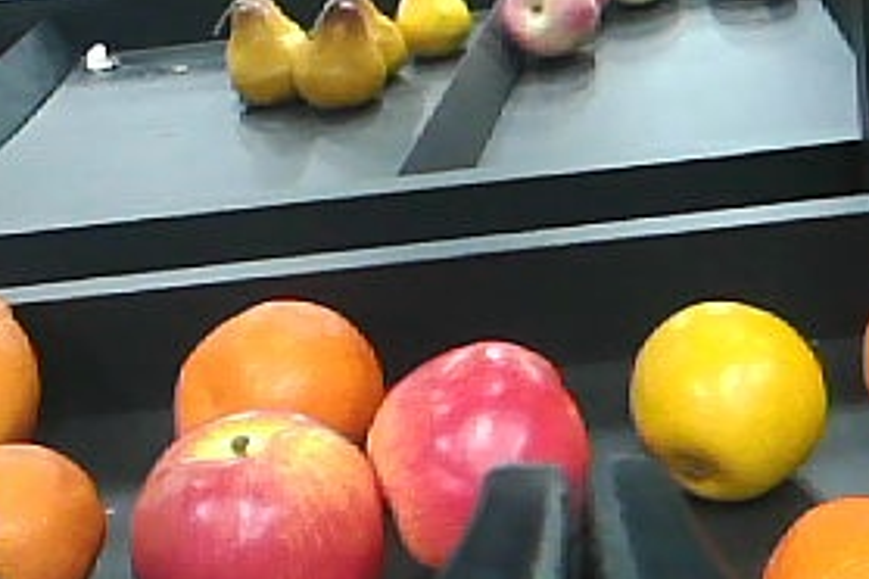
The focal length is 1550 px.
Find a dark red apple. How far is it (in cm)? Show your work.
Location: (484, 409)
Opposite edges: (381, 490), (569, 393)
Size in pixels = sqrt((569 - 381)**2 + (490 - 393)**2) = 212 px
Physical size ~ 8.2 cm
Depth = focal length * physical size / size in pixels = 1550 * 8.2 / 212 = 60.0 cm
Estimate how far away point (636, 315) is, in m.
0.830
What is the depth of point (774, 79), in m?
1.191
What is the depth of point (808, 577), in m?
0.508
